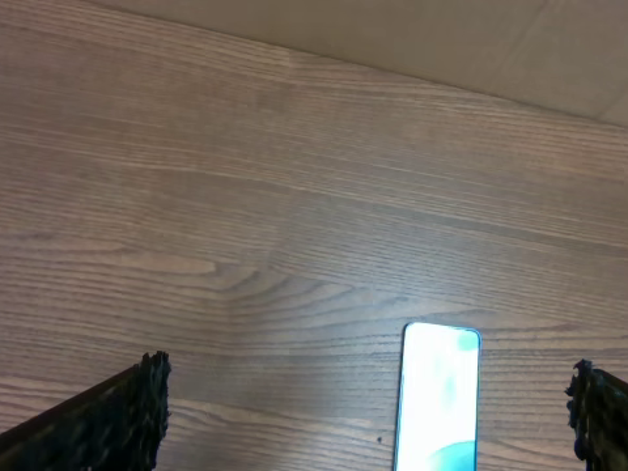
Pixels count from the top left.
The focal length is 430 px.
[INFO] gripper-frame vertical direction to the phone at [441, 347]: down
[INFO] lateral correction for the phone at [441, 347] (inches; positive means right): +2.5
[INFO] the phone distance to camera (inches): 15.9
